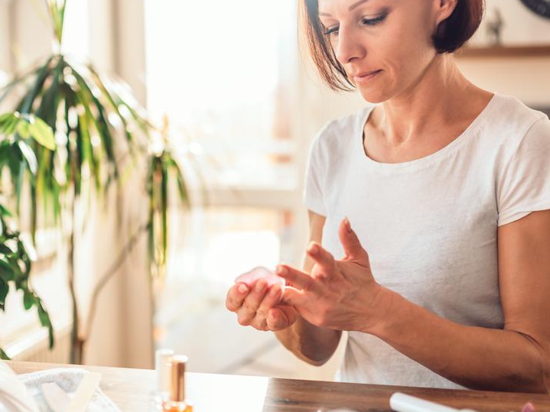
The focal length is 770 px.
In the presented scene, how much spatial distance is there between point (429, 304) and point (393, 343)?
0.25m

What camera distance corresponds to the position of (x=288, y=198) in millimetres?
3101

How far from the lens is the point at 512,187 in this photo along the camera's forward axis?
1.16 m

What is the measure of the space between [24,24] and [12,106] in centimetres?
33

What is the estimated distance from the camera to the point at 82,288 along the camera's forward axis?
115 inches

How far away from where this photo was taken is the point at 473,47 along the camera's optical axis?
112 inches

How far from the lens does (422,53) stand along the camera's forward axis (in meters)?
1.25

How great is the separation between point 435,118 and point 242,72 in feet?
6.20

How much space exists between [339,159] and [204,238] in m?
1.80

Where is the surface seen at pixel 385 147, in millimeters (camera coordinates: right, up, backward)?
(195, 103, -1383)

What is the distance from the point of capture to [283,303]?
3.29 ft

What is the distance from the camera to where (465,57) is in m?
2.87

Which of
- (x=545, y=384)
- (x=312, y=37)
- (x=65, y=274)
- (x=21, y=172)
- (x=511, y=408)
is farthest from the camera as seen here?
(x=65, y=274)

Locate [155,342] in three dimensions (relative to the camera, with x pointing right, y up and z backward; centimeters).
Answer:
(-50, -58, -325)

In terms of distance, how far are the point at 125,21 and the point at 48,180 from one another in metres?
1.22

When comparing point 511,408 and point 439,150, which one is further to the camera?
point 439,150

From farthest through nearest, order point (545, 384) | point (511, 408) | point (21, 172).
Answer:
1. point (21, 172)
2. point (545, 384)
3. point (511, 408)

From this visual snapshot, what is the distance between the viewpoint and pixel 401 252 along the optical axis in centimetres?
129

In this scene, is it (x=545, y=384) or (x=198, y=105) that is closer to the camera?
(x=545, y=384)

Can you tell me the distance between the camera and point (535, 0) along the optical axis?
283 cm

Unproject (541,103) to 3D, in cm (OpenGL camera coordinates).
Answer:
(97, 37, -287)

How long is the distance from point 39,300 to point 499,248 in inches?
41.2
